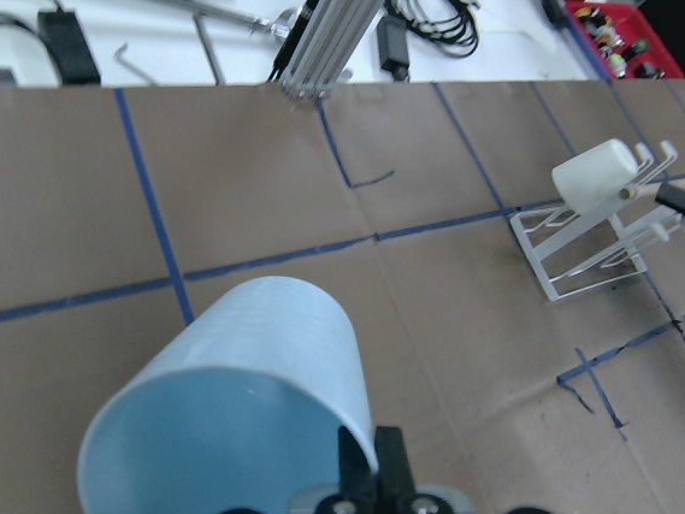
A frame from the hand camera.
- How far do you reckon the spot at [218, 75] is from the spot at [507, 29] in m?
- 0.928 m.
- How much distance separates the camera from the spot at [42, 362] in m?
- 0.489 m.
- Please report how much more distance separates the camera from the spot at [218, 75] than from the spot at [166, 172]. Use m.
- 0.267 m.
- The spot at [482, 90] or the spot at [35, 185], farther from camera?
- The spot at [482, 90].
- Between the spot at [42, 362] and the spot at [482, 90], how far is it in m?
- 0.820 m.
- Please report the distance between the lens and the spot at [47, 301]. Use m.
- 0.517 m.
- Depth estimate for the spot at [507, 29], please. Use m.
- 1.503 m.
